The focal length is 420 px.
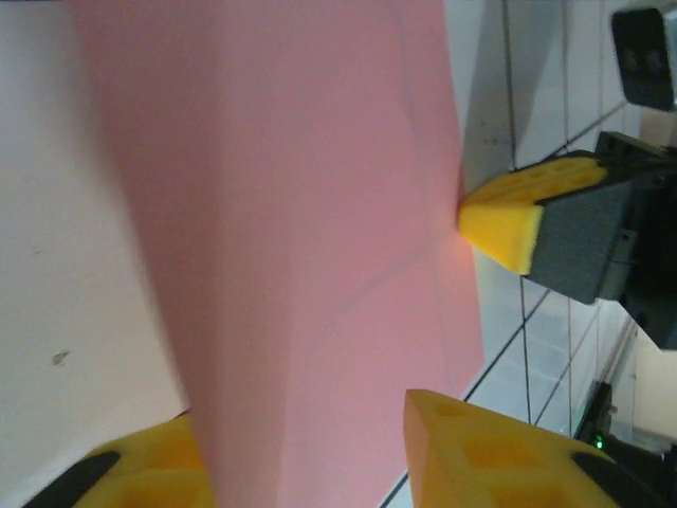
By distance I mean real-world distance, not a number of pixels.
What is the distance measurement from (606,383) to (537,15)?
17.59 inches

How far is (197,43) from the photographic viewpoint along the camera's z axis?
10.2cm

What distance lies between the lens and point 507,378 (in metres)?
0.28

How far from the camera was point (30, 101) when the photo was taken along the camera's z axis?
0.261 ft

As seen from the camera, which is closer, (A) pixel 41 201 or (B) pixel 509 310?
(A) pixel 41 201

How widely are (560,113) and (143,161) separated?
0.30 metres

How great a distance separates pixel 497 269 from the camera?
0.806ft

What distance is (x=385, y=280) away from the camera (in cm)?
16.7

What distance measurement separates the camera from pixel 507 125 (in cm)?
23.5

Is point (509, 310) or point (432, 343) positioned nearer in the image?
point (432, 343)

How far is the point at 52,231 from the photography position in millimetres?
84

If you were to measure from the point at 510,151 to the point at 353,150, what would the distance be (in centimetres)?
13.7

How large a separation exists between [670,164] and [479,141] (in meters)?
0.08

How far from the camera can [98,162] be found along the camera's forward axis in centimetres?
8.9

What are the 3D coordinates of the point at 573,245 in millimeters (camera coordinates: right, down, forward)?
(100, -5, 175)

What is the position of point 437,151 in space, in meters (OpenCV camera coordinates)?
(0.045, -0.046, 0.185)

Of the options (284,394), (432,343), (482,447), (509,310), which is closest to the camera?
(482,447)

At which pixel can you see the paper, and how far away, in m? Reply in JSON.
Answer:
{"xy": [307, 212], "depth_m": 0.134}
